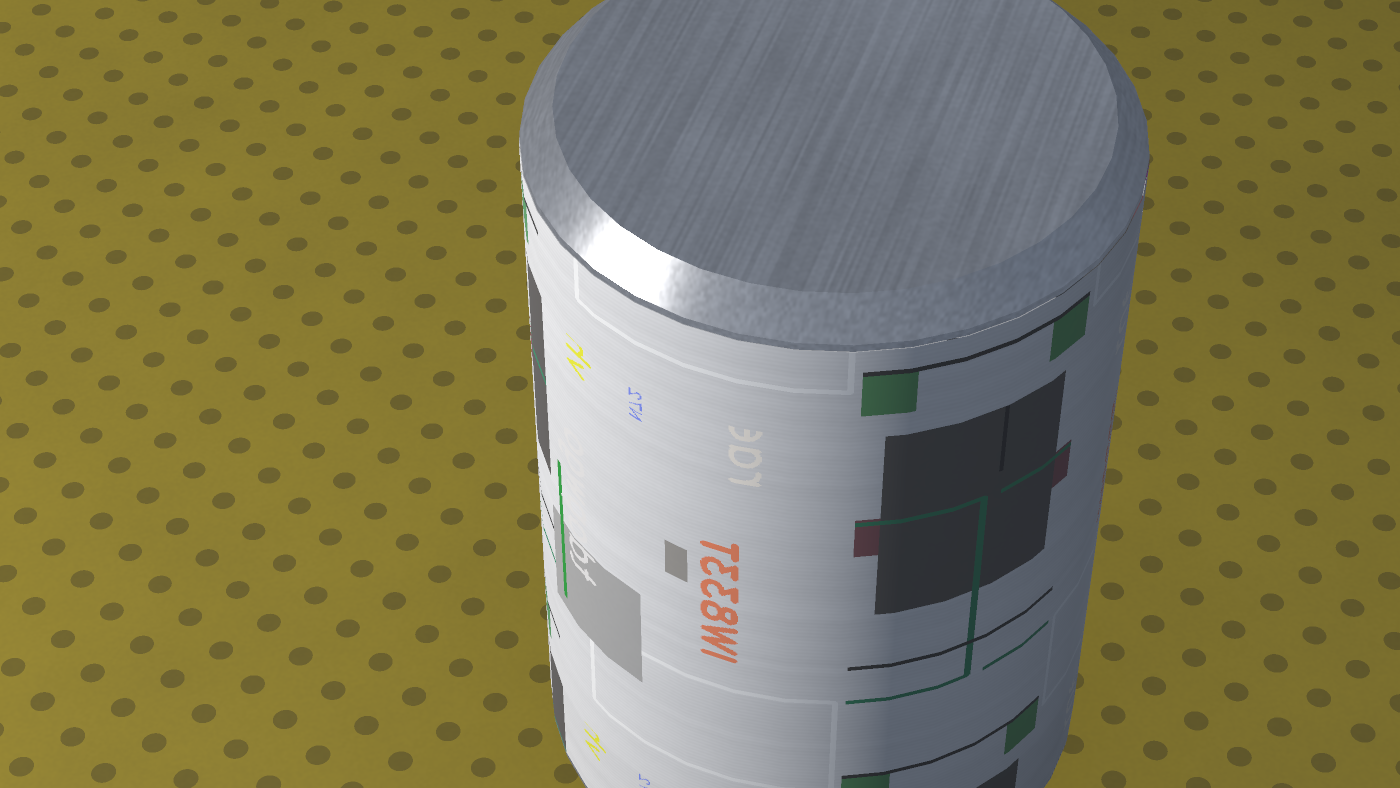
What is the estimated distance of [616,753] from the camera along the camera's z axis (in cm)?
38.6

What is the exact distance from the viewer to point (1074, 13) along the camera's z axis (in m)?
0.53

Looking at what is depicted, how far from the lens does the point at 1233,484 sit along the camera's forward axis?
0.45 meters

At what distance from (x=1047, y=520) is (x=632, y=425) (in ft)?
0.18

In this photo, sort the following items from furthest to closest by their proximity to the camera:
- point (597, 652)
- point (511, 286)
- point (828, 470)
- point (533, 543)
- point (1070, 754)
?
point (511, 286)
point (533, 543)
point (1070, 754)
point (597, 652)
point (828, 470)

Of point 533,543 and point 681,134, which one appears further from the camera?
point 533,543

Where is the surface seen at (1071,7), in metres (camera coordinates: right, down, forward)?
(0.068, -0.071, 0.532)

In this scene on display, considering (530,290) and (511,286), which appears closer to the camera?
(530,290)

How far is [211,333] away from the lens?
0.47 meters

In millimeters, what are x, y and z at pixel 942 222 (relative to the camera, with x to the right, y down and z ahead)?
(27, -19, 325)

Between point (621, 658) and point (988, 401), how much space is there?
6.8 cm

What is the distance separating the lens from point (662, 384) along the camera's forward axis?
32.9 centimetres

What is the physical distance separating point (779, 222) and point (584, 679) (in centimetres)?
8.5

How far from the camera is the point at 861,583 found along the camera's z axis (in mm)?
345

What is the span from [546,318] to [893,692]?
0.210 ft

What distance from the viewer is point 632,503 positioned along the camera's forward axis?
1.140ft

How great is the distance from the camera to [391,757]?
16.16 inches

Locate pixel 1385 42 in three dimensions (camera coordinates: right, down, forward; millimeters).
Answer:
(124, -63, 525)

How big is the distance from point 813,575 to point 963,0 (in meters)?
0.07

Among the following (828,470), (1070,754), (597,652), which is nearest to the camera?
(828,470)

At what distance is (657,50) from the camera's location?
0.35 metres

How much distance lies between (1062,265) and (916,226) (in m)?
0.02
